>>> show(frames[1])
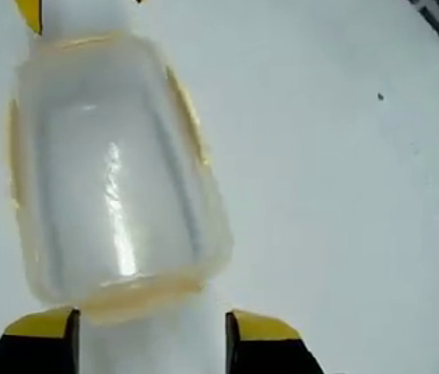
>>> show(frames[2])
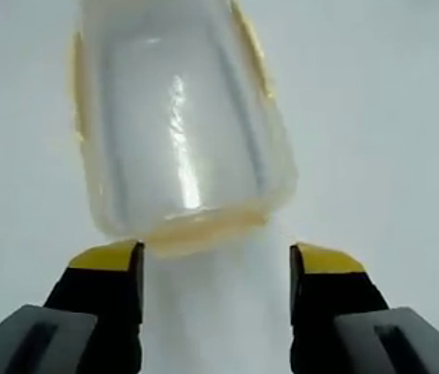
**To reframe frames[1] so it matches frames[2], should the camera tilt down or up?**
down

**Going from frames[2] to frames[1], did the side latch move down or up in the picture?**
down

